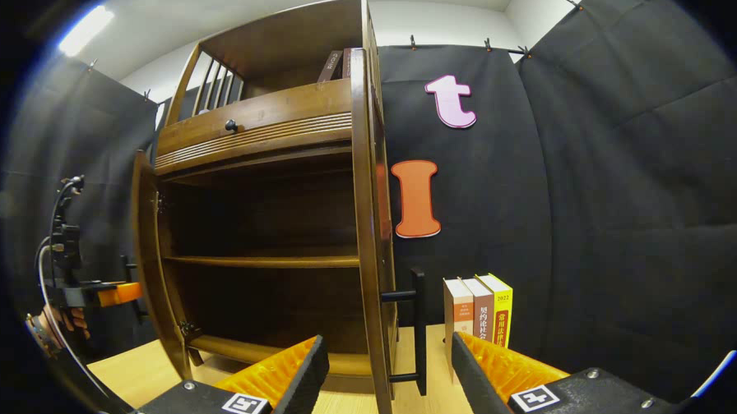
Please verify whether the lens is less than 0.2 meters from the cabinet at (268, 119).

Yep

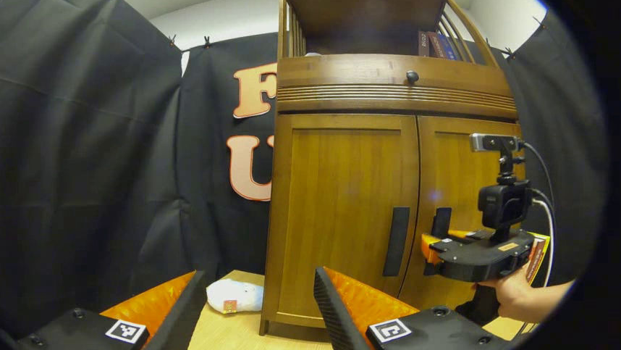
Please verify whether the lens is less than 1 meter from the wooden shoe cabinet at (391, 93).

Yep

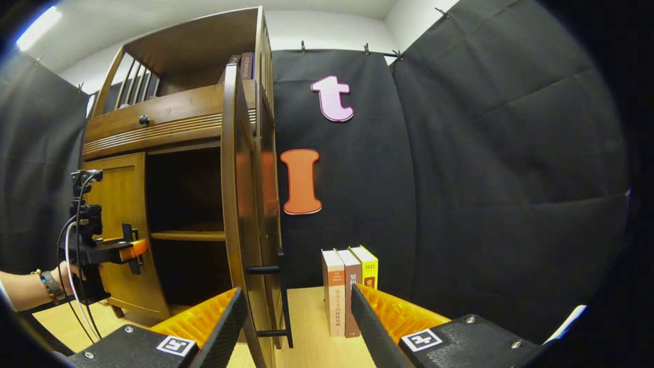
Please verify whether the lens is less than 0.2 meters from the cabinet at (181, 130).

Yep

